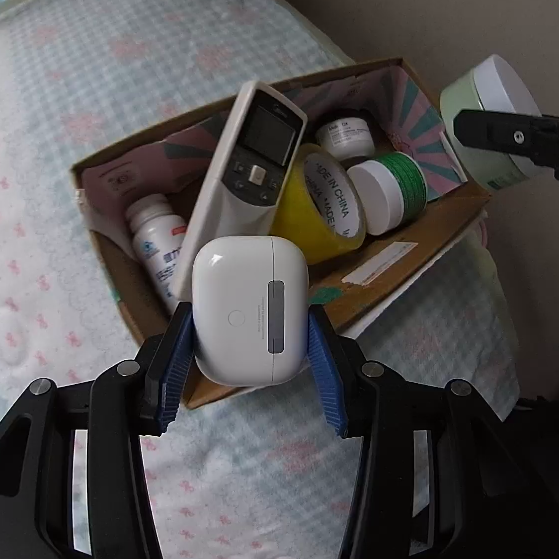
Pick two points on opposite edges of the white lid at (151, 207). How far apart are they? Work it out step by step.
Actual span ≈ 3.6 cm
Opposite edges: (127, 220), (167, 200)
Span in pixels = √((167 − 127)² + (220 − 200)²) = 45 px
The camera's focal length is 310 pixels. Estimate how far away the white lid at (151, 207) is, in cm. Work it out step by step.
Depth = focal length × actual span ÷ span in pixels = 310 × 3.6 ÷ 45 = 24.8 cm
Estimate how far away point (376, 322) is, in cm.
28.7
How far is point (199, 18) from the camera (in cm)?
33.6
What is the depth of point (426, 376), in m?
0.28
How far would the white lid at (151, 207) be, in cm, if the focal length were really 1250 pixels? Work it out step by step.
Depth = focal length × actual span ÷ span in pixels = 1250 × 3.6 ÷ 45 = 100.0 cm
